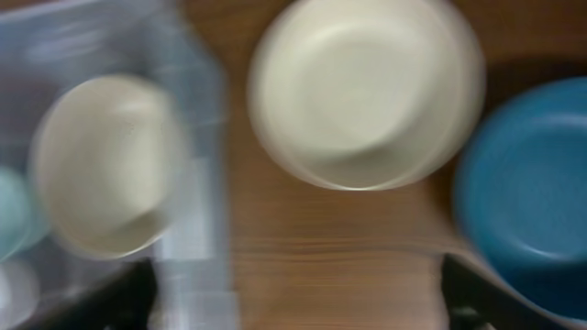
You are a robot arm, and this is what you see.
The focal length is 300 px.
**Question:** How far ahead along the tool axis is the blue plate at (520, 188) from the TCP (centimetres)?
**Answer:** Estimated 18.6 centimetres.

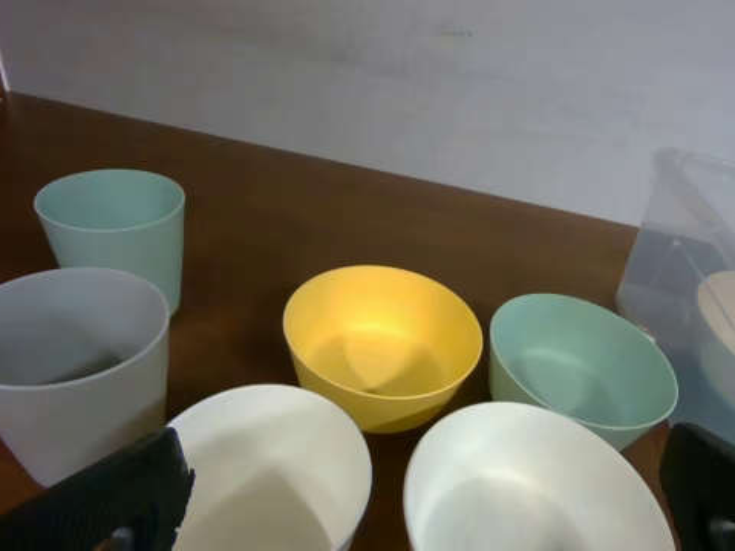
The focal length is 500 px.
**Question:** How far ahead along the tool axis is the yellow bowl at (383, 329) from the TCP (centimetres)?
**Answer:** Estimated 23.5 centimetres.

